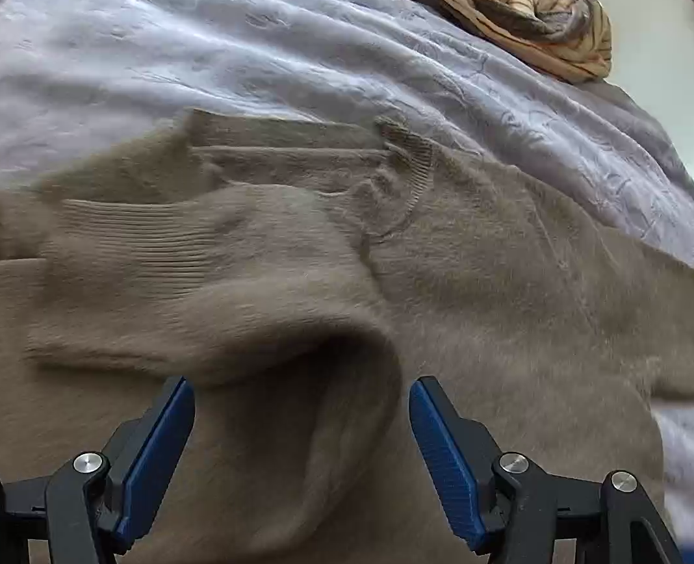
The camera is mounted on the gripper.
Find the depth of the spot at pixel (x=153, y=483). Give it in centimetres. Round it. The spot at pixel (x=153, y=483) lies at roughly 7 centimetres from the camera.
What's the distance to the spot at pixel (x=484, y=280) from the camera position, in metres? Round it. In camera coordinates, the spot at pixel (x=484, y=280) has a depth of 0.23 metres.
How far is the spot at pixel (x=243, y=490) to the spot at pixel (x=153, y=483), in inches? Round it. In the real scene, the spot at pixel (x=243, y=490) and the spot at pixel (x=153, y=483) are separated by 3 inches, point to point.
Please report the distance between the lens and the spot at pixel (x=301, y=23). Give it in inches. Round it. The spot at pixel (x=301, y=23) lies at roughly 11 inches from the camera.
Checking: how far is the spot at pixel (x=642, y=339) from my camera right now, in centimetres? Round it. From the viewpoint of this photo, the spot at pixel (x=642, y=339) is 25 centimetres away.
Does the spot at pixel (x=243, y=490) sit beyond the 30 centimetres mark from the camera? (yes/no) No.
